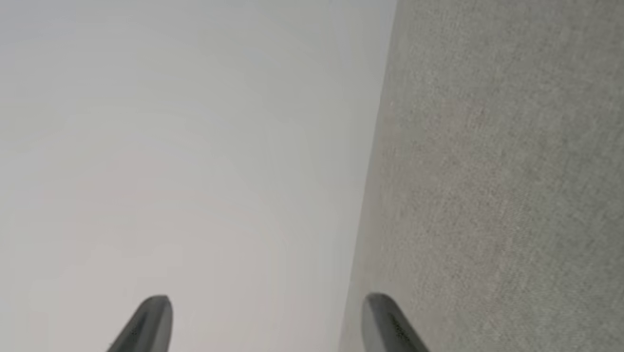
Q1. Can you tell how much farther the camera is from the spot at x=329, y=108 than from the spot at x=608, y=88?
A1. 39.9 cm

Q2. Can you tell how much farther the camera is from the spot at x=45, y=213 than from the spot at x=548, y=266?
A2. 34.3 cm

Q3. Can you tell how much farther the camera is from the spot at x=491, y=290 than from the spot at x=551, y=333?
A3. 3.3 cm

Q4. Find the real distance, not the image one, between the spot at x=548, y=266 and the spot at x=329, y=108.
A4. 40.0 cm

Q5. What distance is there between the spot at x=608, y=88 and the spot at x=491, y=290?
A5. 9.4 cm

